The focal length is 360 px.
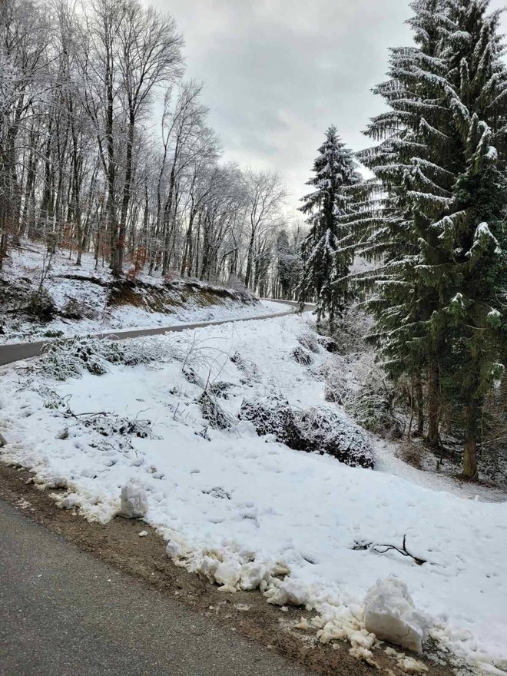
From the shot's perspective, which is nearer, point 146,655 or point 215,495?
point 146,655

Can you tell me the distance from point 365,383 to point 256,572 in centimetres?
1090

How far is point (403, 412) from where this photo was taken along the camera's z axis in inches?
517

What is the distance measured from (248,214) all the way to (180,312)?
25250 mm

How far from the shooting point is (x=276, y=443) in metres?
7.21

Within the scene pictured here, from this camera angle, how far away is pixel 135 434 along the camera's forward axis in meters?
5.82

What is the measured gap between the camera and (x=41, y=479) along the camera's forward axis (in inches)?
168

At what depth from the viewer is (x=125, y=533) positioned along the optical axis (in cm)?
356

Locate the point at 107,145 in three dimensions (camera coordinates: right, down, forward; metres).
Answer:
(-8.17, -10.80, 20.19)

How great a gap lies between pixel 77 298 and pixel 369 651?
56.6 ft

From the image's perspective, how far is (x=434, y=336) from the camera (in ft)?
31.6

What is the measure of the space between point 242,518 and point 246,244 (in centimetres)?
4990

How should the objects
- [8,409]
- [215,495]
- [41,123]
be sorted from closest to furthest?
[215,495] → [8,409] → [41,123]

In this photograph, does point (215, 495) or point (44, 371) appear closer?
point (215, 495)

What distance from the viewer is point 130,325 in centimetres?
1777

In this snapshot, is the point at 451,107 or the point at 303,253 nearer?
the point at 451,107

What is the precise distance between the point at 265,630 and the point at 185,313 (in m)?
21.6

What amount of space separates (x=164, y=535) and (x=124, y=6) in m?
26.9

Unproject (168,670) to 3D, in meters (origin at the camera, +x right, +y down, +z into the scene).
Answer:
(-0.50, 1.96, 2.13)

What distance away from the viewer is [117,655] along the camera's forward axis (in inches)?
85.7

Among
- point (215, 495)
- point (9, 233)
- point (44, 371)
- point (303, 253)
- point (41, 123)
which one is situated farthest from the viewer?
point (303, 253)

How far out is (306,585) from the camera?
9.89 ft

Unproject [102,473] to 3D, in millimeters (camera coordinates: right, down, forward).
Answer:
(-1922, 1726, 4578)
